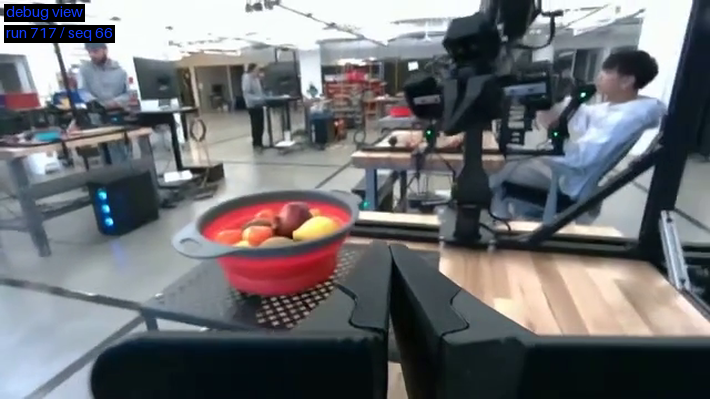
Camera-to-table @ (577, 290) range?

Looks like 0.61 meters.

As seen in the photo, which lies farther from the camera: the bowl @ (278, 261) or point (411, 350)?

The more distant is the bowl @ (278, 261).

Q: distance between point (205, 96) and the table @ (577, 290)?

5.43 meters or so.

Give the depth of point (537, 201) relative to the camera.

Somewhere near 2.19 meters.

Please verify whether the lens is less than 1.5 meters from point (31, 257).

No

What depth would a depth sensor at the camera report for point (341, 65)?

It's 4.97 meters away.

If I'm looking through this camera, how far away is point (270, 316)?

I'd estimate 0.37 meters.

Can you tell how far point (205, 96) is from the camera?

Depth: 5.10 meters.

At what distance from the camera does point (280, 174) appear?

It's 4.42 meters away.

